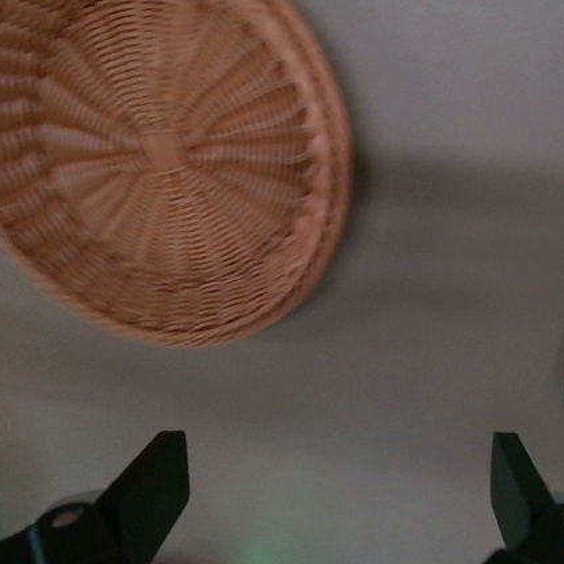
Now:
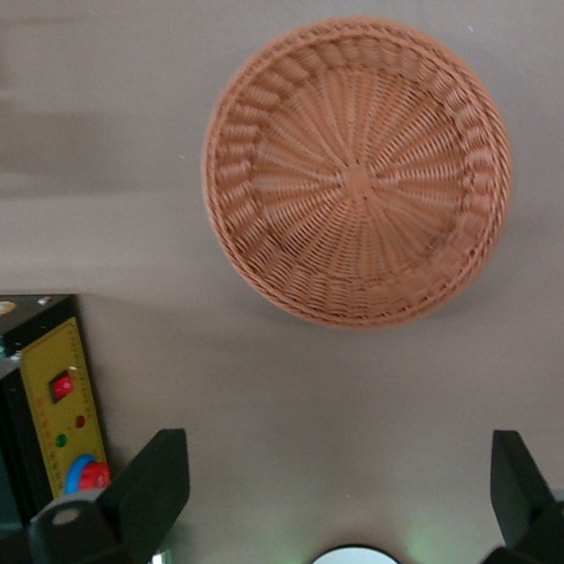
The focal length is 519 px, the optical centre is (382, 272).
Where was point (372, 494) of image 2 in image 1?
[194, 519]
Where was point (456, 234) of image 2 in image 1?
[292, 240]
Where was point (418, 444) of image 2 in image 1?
[246, 478]
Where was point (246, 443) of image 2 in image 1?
[50, 437]
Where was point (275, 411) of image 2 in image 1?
[82, 409]
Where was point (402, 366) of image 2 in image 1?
[229, 387]
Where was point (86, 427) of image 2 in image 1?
out of view
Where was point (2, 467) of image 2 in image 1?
out of view
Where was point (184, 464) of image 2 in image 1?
on the gripper
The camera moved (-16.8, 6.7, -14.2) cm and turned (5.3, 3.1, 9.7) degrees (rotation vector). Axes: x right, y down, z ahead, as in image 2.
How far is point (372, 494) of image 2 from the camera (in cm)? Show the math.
In image 1: (194, 519)
Lens distortion: small
Corrected for the turn = (194, 519) rotated by (-5.3, -3.1, -9.7) degrees = (203, 620)
Disparity in x = 203 - 372 = -169 px
Pixels from centre = 203 - 382 = -179 px
Depth = (focal length · move right - pixels from centre · move ahead) / disparity = (519 · (-16.8) - (-179) · (-14.2)) / (-169) = (-8719.2 - 2541.8) / (-169) = -11261 / (-169) = 66.6 cm
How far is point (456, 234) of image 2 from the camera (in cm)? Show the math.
In image 1: (292, 240)
Lens distortion: small
Corrected for the turn = (292, 240) rotated by (-5.3, -3.1, -9.7) degrees = (263, 306)
Disparity in x = 263 - 456 = -193 px
Pixels from centre = 263 - 382 = -119 px
Depth = (focal length · move right - pixels from centre · move ahead) / disparity = (519 · (-16.8) - (-119) · (-14.2)) / (-193) = (-8719.2 - 1689.8) / (-193) = -10409 / (-193) = 53.9 cm
